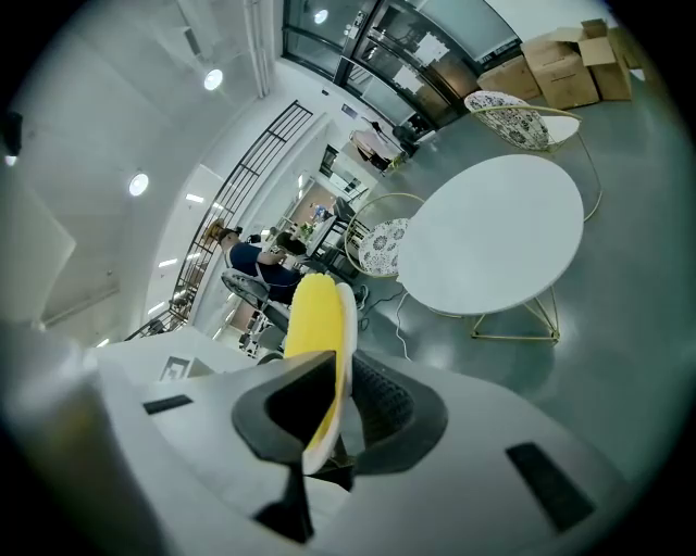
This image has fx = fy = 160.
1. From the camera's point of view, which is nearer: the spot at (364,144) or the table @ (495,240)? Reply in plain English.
It looks like the table @ (495,240) is nearer.
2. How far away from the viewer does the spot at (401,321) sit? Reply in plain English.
That's 118.3 centimeters.
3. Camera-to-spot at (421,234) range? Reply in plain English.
Its depth is about 48.3 centimeters.
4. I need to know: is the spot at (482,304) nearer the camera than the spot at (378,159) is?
Yes.
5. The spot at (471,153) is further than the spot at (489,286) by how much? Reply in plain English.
By about 134.6 centimeters.
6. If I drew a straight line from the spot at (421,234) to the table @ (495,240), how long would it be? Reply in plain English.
About 23.9 centimeters, straight-line.
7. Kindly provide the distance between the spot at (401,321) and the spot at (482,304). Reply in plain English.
~102.2 centimeters
